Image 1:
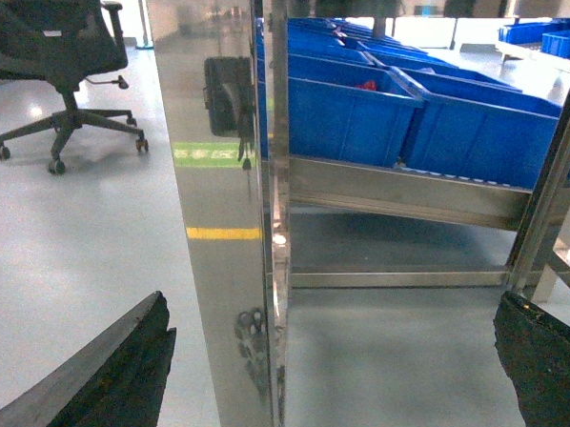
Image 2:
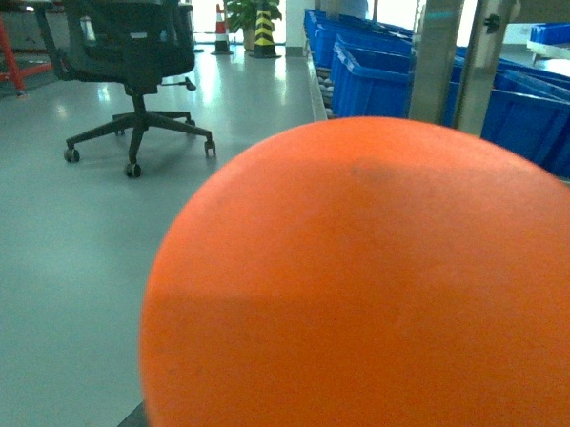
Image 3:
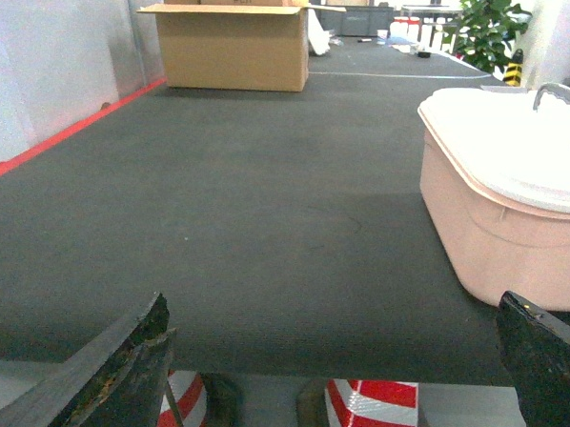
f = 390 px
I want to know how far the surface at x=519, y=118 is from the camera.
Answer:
about 0.438 m
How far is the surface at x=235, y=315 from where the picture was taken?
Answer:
about 0.406 m
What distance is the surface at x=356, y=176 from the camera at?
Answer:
about 0.687 m
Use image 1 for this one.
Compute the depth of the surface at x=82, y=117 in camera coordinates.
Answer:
about 1.794 m
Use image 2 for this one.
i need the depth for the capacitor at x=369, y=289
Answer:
about 0.063 m
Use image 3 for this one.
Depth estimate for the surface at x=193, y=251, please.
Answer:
about 0.496 m
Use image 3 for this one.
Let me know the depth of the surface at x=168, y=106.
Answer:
about 1.108 m
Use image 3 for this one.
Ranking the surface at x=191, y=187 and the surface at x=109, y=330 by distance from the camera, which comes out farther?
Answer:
the surface at x=191, y=187
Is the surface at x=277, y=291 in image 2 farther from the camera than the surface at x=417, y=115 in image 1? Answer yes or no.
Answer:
no
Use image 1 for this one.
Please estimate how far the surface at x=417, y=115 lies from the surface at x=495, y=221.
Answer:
about 0.315 m
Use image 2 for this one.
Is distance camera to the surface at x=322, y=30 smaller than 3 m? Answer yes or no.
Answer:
yes
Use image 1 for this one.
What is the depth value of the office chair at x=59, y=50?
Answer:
about 1.476 m
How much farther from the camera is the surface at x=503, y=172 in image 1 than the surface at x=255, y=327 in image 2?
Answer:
0.833 m
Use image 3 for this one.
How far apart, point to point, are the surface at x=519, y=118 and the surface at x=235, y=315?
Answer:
about 0.395 m
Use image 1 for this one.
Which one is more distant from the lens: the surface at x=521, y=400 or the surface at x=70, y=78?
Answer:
the surface at x=70, y=78
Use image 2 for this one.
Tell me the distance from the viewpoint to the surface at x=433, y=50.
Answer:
about 0.625 m
